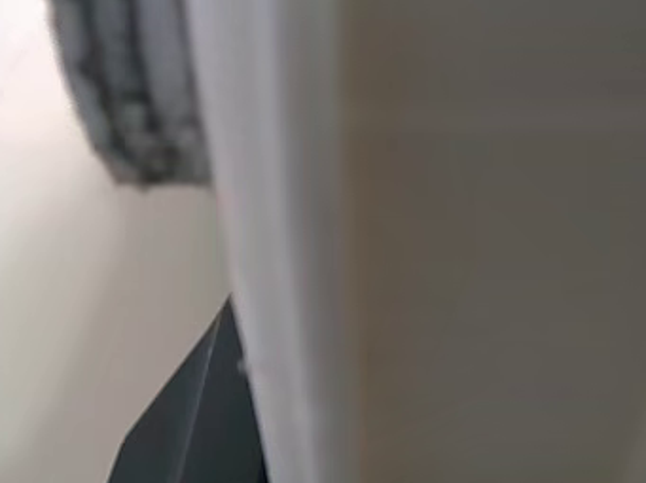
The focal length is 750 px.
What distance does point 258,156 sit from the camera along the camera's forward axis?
2.30 inches

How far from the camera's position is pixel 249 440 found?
0.211ft

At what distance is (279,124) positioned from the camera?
5.7cm

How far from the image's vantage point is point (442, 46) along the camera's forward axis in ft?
0.174

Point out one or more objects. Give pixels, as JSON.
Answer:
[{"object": "box", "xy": [574, 232]}]

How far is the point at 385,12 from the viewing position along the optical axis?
5.3 centimetres

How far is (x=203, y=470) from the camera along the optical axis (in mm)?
63

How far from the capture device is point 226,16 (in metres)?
0.055

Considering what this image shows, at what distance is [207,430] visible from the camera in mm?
66
